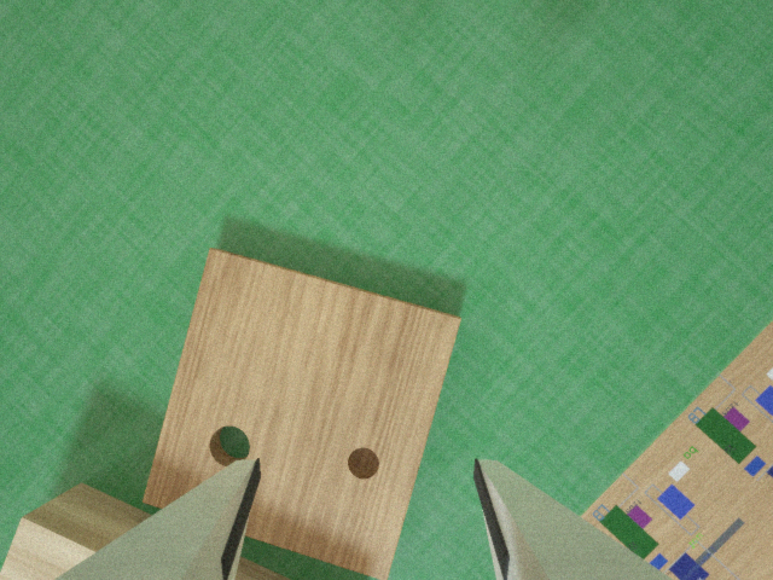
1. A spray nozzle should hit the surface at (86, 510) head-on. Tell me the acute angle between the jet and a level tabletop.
Approximately 0°.
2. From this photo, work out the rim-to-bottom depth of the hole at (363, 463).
Approximately 0.008 meters.
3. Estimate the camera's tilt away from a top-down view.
Approximately 4°.
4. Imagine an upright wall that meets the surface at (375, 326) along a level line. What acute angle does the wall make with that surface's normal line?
Approximately 0°.
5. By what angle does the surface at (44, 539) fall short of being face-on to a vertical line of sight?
Approximately 0°.
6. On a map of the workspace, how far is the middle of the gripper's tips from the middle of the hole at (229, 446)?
Approximately 0.069 meters.
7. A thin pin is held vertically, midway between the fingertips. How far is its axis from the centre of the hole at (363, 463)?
Approximately 0.032 meters.
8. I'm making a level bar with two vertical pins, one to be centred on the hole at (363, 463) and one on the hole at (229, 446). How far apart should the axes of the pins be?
Approximately 0.053 meters.
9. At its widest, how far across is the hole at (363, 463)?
Approximately 0.012 meters.
